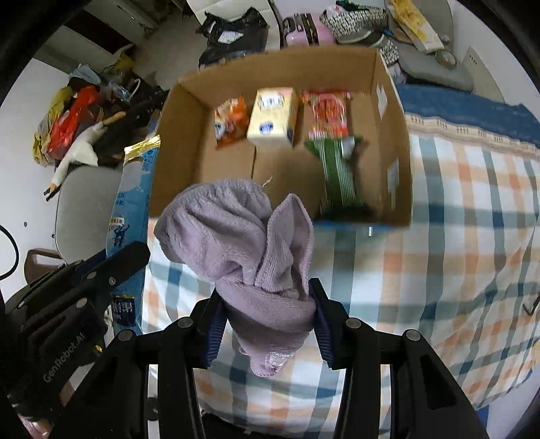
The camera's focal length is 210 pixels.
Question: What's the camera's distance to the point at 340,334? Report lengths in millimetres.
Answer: 70 mm

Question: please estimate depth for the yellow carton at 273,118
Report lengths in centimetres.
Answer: 27.8 cm

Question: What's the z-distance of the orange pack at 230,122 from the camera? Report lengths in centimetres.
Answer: 29.9 cm

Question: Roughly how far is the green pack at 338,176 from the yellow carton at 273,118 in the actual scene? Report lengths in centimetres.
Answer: 13.3 cm

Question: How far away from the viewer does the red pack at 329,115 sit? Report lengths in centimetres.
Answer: 26.5 cm

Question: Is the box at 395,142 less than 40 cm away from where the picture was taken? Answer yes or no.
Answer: Yes

